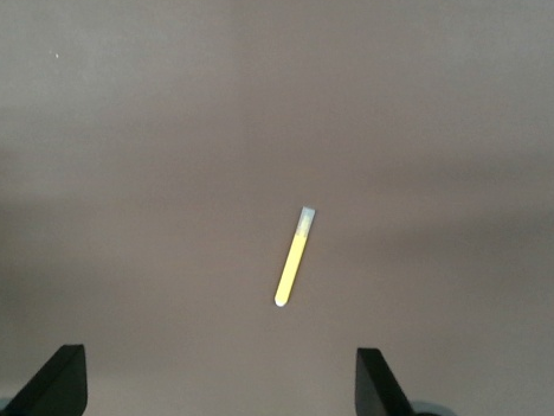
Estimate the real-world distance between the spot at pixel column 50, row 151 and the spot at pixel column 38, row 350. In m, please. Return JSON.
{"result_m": 0.279}
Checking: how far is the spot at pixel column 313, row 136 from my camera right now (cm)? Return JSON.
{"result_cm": 54.5}
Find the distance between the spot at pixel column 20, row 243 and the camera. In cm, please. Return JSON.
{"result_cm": 58.1}
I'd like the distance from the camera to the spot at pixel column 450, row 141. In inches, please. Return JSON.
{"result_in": 21.5}
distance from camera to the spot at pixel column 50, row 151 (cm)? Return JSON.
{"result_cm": 55.1}
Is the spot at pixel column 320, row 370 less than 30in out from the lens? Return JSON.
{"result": true}
